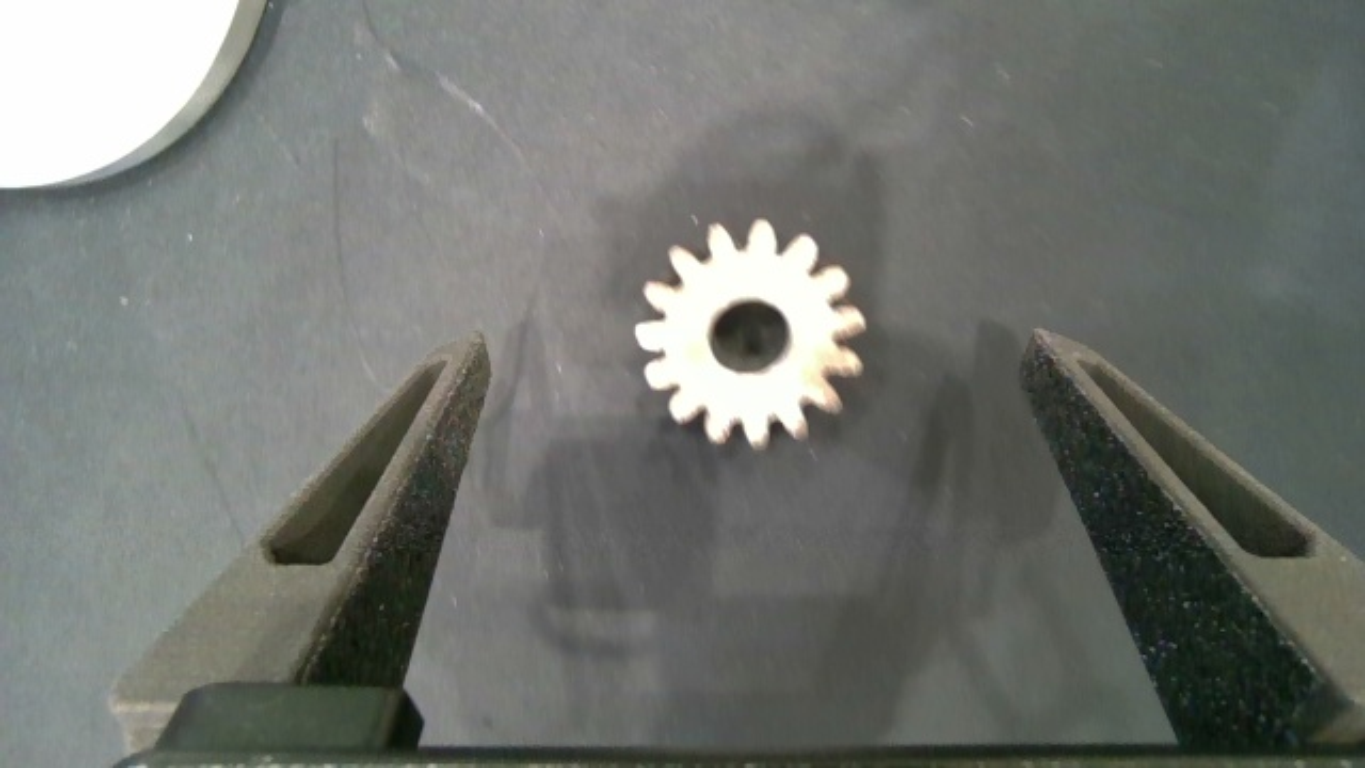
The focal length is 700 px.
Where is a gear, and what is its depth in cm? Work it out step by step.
Position in the image: (790, 348)
Edge pixels: (741, 424), (760, 220)
Size in the image = √((760 - 741)² + (424 - 220)²) = 205 px
True size ≈ 3.9 cm
Depth = focal length × true size / size in the image = 700 × 3.9 / 205 = 13.3 cm
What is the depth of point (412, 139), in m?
0.15
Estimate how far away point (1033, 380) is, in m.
0.12
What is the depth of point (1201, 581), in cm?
7.9
